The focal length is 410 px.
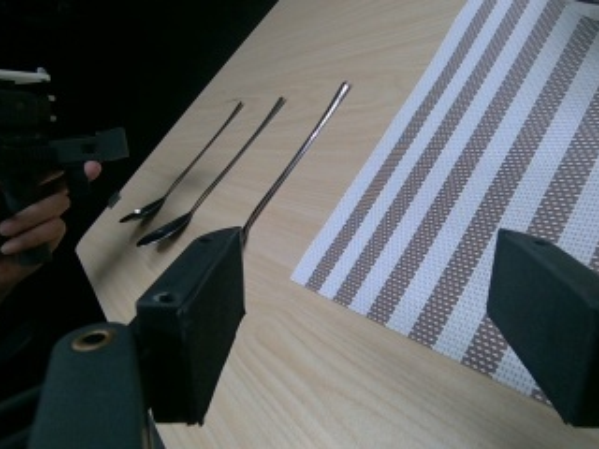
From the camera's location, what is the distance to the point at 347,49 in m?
0.352

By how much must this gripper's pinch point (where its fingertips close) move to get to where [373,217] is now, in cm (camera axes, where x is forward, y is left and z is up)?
(8.5, -2.0, 1.0)

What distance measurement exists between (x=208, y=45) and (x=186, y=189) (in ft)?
3.303

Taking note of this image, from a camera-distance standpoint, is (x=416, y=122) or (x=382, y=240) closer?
(x=382, y=240)

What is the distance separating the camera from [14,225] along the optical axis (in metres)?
0.350

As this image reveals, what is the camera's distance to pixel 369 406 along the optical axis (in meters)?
0.139

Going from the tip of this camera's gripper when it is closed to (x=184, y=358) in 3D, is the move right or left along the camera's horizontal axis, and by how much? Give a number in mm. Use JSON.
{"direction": "left", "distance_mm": 35}

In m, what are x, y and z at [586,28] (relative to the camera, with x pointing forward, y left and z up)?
(0.173, -0.129, 0.088)

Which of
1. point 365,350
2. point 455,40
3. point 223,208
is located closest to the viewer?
point 365,350

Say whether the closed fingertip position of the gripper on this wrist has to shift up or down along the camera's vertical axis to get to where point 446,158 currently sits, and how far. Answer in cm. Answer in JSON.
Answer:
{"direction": "up", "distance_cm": 3.8}

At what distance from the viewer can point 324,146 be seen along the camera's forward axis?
0.274m

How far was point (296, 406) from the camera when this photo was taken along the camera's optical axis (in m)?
0.161

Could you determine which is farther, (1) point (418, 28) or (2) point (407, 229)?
(1) point (418, 28)

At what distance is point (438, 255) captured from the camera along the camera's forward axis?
157mm

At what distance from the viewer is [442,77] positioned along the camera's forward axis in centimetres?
22.7

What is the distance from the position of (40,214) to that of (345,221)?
287mm

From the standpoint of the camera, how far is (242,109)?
1.497 feet

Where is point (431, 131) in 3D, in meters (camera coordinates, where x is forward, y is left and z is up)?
(0.205, -0.068, 0.048)

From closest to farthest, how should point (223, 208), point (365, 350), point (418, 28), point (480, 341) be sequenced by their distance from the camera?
point (480, 341) < point (365, 350) < point (418, 28) < point (223, 208)

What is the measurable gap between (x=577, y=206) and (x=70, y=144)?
38.2cm

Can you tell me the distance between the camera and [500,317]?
0.092 m

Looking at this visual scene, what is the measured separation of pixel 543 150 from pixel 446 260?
0.057 meters

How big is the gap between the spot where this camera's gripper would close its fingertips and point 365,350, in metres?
0.060

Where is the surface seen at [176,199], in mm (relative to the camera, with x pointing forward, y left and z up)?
(420, 123, 26)

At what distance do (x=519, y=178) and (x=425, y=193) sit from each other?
4.1 cm

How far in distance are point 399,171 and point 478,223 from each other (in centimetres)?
6.1

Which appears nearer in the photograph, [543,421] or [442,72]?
[543,421]
